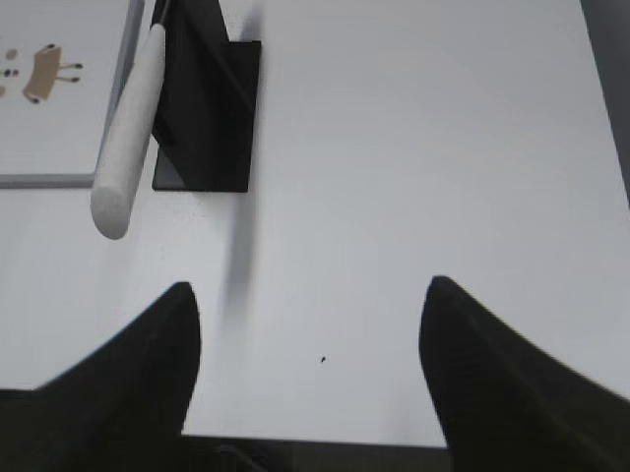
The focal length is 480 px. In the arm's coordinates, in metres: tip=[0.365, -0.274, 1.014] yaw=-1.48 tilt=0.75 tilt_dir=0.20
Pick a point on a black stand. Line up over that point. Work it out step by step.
Black stand: at (207, 108)
Going straight down, the gripper lands at: (340, 357)
Gap right in the image ≈ -0.096 m
Gap up in the image ≈ 0.184 m
Image right, in the arm's axes = (cos(yaw), sin(yaw)) = (cos(-1.48), sin(-1.48)) = (0.091, -0.996)
Image up, in the arm's axes = (-sin(yaw), cos(yaw)) = (0.996, 0.091)
Move = gap right × image right + gap up × image up = -0.096 × (0.091, -0.996) + 0.184 × (0.996, 0.091) = (0.175, 0.112) m
Target = tip + move = (0.365, -0.274) + (0.175, 0.112) = (0.540, -0.162) m
Length of the move = √(0.175² + 0.112²) = 0.208 m
Lined up to begin with (within 0.02 m)? 0.208 ≥ 0.02, so no
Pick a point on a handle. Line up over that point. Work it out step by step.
Handle: at (119, 169)
Going straight down, the gripper lands at: (340, 357)
Gap right in the image ≈ -0.101 m
Gap up in the image ≈ 0.084 m
Image right, in the arm's axes = (cos(yaw), sin(yaw)) = (cos(-1.48), sin(-1.48)) = (0.091, -0.996)
Image up, in the arm's axes = (-sin(yaw), cos(yaw)) = (0.996, 0.091)
Move = gap right × image right + gap up × image up = -0.101 × (0.091, -0.996) + 0.084 × (0.996, 0.091) = (0.074, 0.108) m
Target = tip + move = (0.365, -0.274) + (0.074, 0.108) = (0.439, -0.166) m
Length of the move = √(0.074² + 0.108²) = 0.131 m
Lined up to begin with (within 0.02 m)? 0.131 ≥ 0.02, so no
